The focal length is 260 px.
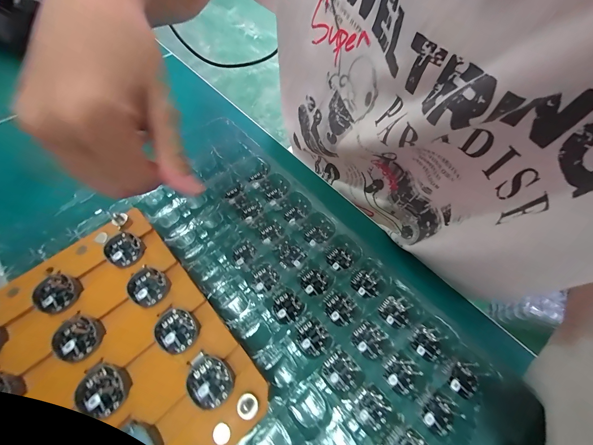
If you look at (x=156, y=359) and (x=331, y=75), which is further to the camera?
(x=331, y=75)

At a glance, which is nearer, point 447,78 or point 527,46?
point 527,46

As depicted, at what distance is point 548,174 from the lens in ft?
0.41

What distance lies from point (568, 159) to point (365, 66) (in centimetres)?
14.3

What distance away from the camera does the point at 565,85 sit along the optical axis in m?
0.10

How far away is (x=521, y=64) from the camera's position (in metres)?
0.12

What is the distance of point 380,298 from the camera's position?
8.87 inches

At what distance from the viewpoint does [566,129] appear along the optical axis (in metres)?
0.11

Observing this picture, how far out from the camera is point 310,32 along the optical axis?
0.23 m

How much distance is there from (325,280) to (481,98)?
0.17 m

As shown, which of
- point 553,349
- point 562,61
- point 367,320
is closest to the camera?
point 562,61

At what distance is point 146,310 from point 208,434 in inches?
3.52

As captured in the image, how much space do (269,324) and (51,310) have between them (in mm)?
156

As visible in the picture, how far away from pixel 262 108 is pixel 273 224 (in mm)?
1244

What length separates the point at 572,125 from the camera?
108mm

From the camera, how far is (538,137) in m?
0.12

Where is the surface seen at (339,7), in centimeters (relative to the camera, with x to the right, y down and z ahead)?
(3.3, -16.7, 20.0)

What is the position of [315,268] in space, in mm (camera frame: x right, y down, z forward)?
(18, 43, 239)

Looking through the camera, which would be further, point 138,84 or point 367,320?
point 367,320

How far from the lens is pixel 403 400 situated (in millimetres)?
190

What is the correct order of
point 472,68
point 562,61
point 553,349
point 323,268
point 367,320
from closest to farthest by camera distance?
point 562,61, point 472,68, point 553,349, point 367,320, point 323,268

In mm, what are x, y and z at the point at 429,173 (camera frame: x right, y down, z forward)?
(104, -38, 200)

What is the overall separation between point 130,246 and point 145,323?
6.3cm
